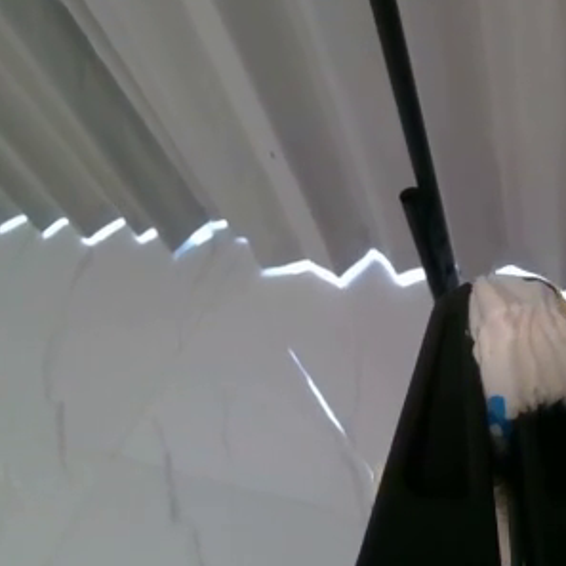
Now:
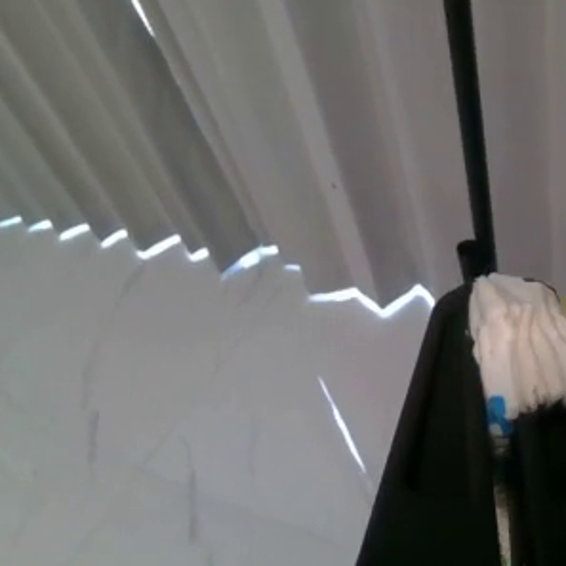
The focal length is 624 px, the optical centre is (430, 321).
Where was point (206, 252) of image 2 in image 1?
[155, 232]
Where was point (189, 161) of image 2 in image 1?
[126, 137]
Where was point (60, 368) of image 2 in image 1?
[18, 365]
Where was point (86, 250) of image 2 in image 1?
[28, 241]
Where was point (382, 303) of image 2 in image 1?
[337, 272]
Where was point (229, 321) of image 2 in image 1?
[189, 299]
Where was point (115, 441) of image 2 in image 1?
[85, 432]
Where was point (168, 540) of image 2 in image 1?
[151, 524]
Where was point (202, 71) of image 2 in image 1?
[127, 40]
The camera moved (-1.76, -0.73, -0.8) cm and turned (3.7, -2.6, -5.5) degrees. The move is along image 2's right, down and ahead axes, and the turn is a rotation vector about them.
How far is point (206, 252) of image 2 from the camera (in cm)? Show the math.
In image 1: (155, 232)
Lens distortion: small
With the camera's turn undone = (155, 232) rotated by (-3.7, 2.6, 5.5) degrees = (198, 250)
Shift in x = 198 - 206 = -8 px, too small to triangulate
Depth by eye ~ 189.8 cm
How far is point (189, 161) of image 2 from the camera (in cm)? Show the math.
In image 1: (126, 137)
Lens distortion: small
With the camera's turn undone = (126, 137) rotated by (-3.7, 2.6, 5.5) degrees = (182, 157)
Shift in x = 182 - 189 = -7 px, too small to triangulate
Depth by eye ~ 165.3 cm
